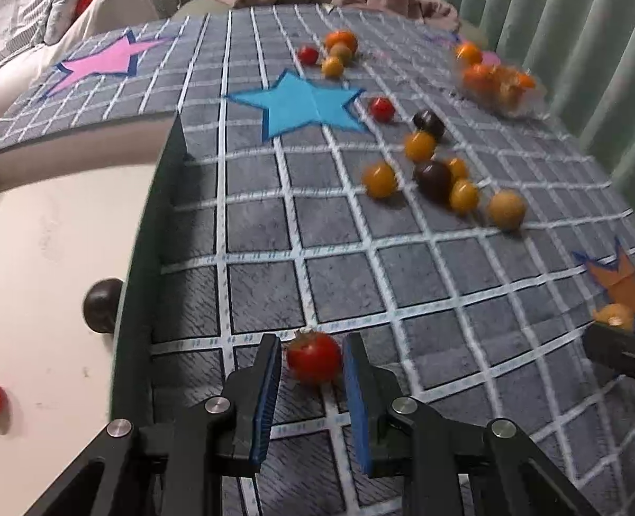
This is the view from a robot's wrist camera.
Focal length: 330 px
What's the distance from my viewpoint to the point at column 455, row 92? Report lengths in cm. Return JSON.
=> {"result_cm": 31.6}
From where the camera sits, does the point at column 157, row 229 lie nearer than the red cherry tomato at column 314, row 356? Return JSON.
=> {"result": false}
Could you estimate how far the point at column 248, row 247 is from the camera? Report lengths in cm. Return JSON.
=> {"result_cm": 16.6}
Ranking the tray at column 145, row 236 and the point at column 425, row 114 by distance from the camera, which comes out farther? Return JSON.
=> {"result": "point at column 425, row 114"}
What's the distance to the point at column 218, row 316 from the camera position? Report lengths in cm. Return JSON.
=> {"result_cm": 14.3}
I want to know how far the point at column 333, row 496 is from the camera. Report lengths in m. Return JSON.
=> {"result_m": 0.104}
